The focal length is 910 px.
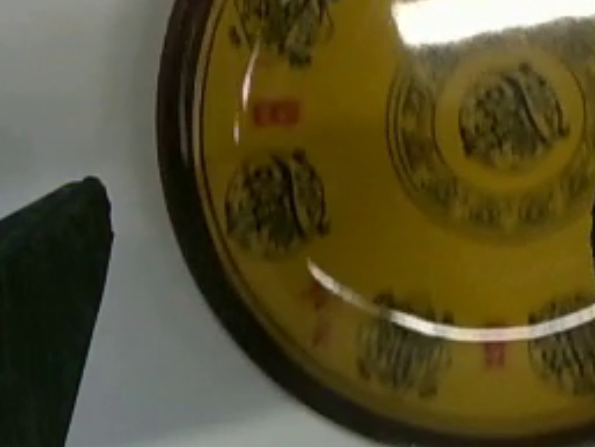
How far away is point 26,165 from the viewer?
0.191 meters

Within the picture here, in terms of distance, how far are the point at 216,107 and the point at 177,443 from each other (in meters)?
0.076

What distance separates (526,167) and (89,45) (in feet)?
0.314

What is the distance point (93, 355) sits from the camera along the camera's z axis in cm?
20.4

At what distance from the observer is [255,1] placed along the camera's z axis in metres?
0.180

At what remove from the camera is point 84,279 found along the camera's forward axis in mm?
145

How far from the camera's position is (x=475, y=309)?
0.201m

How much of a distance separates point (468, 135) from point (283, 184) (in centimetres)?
4.1

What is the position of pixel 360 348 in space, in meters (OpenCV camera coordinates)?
(0.014, 0.026, 0.199)

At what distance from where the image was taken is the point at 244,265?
19.2cm

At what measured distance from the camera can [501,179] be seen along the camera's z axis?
0.195 m

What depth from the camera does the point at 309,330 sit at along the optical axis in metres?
0.196

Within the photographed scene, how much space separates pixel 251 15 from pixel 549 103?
0.067 meters

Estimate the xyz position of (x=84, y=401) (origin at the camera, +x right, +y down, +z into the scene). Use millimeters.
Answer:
(-45, 37, 206)

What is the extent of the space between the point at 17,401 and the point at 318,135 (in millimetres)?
89

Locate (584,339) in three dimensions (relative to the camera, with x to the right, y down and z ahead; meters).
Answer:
(0.064, 0.026, 0.203)

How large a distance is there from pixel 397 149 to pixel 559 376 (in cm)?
6.3

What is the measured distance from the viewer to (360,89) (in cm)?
18.8
